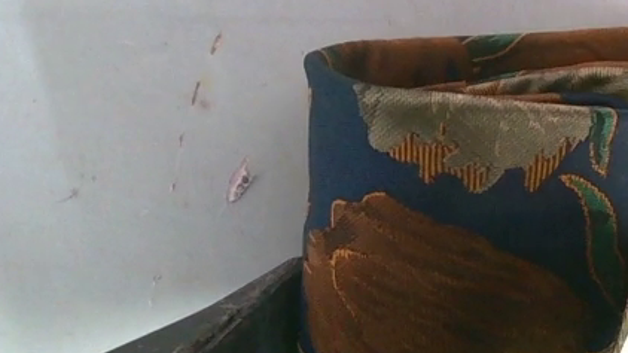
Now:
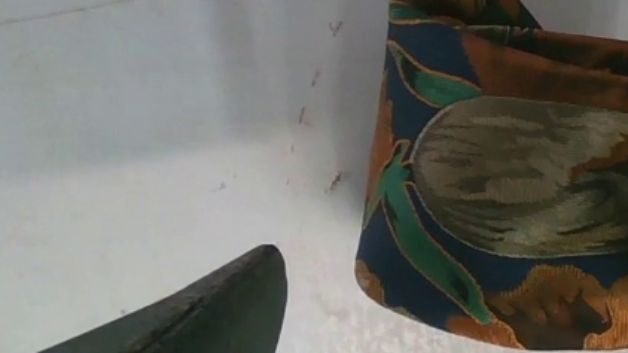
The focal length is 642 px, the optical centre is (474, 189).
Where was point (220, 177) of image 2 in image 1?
[70, 182]
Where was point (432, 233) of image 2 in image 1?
moved
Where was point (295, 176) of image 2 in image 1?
[184, 179]
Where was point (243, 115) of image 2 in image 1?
[108, 91]
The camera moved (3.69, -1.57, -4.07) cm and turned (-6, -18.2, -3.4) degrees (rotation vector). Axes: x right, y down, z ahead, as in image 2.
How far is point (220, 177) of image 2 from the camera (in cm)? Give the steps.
Match in image 1: (70, 182)
Lens distortion: small
With the camera's turn undone = (70, 182) rotated by (6, 18.2, 3.4) degrees = (315, 104)
Disparity in x = 315 - 220 = 95 px
Pixels from centre = 315 - 474 = -159 px
Depth = (focal length * move right - pixels from centre * move ahead) / disparity = (642 * 3.69 - (-159) * (-4.07)) / 95 = (2368.98 - 647.13) / 95 = 1721.85 / 95 = 18.1 cm
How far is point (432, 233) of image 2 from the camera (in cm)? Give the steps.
Match in image 1: it moved, so can't triangulate
Depth by eye ≈ 14.0 cm
